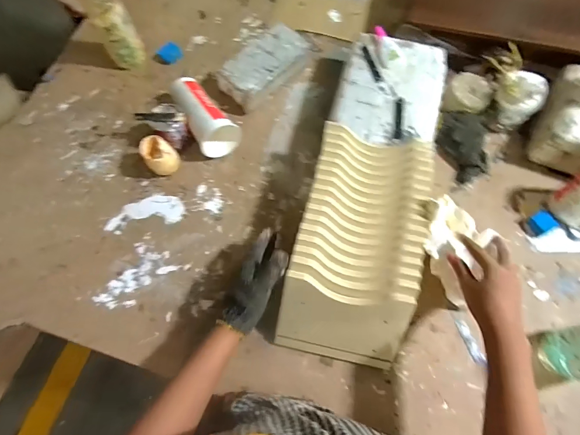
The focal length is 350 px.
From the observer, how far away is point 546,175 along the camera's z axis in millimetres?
748

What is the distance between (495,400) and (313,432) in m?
0.237

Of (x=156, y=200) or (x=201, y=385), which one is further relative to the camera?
(x=156, y=200)

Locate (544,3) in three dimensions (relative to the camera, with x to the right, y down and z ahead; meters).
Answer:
(0.617, -0.521, 0.844)

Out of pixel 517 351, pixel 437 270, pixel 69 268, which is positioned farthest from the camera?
pixel 69 268

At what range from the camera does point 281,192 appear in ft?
2.269

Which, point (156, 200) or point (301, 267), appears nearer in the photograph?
point (301, 267)

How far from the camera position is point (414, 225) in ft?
1.823

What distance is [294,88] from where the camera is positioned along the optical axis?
81.2cm

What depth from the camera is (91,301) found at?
0.607 m

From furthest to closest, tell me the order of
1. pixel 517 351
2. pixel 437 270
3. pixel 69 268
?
pixel 69 268 → pixel 437 270 → pixel 517 351

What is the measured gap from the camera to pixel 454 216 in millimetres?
596

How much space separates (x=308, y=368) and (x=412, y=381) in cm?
17.1

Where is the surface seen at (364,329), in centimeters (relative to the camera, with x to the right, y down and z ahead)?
(11.5, 17.4, 54.0)

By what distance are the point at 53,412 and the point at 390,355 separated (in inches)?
55.18

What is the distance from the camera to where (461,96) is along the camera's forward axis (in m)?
0.704

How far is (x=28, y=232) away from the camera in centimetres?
65.1

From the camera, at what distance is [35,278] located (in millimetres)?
614

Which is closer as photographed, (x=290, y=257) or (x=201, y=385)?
(x=201, y=385)

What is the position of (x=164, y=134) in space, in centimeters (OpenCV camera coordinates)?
(-23.9, -15.9, 66.3)

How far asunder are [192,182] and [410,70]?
49.3 cm

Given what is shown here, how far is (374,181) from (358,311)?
0.220m

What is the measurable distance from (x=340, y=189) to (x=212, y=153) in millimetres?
273
